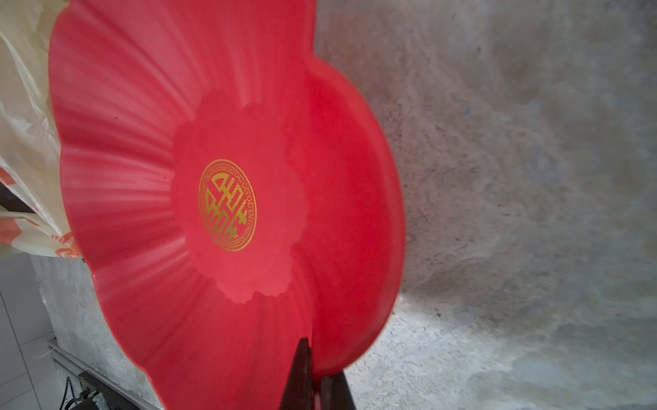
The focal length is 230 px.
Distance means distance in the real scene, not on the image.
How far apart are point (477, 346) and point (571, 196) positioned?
6.9 centimetres

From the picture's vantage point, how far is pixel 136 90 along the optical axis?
0.519 feet

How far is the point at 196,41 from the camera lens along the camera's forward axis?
131 mm

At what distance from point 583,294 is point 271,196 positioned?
5.64 inches

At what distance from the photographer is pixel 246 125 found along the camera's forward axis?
139mm

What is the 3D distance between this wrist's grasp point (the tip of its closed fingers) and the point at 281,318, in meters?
0.053

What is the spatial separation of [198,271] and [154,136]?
10.4 cm

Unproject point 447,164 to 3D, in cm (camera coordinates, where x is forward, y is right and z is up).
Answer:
(9.8, 5.5, 2.1)

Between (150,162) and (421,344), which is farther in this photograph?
(150,162)

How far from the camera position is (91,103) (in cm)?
16.0

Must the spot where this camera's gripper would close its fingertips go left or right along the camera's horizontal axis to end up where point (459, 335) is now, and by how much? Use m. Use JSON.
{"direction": "right", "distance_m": 0.066}

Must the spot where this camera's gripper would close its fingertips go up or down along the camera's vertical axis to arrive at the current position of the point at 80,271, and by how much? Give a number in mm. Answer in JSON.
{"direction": "down", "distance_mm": 25}

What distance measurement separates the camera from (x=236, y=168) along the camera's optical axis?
0.150 metres

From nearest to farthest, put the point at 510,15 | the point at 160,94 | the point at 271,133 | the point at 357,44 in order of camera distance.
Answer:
the point at 510,15
the point at 357,44
the point at 271,133
the point at 160,94

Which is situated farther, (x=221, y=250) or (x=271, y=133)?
(x=221, y=250)

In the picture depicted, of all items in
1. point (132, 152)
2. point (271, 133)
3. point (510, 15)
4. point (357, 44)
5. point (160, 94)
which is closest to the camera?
point (510, 15)

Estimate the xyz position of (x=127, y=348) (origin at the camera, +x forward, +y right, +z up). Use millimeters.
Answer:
(170, -142, -91)

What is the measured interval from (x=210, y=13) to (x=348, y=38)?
7.4 centimetres

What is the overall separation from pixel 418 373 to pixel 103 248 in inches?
9.57

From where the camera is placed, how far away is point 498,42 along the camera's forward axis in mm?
83

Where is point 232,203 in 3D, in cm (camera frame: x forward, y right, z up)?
(15.8, -5.9, 0.8)

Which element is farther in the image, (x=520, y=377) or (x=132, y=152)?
(x=132, y=152)

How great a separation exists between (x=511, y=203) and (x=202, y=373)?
19.5 centimetres

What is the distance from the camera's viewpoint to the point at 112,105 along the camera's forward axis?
16.2cm

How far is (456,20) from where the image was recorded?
88 millimetres

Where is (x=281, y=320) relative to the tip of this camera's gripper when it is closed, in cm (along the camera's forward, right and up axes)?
(4.6, -2.3, -0.9)

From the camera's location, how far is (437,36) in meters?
0.091
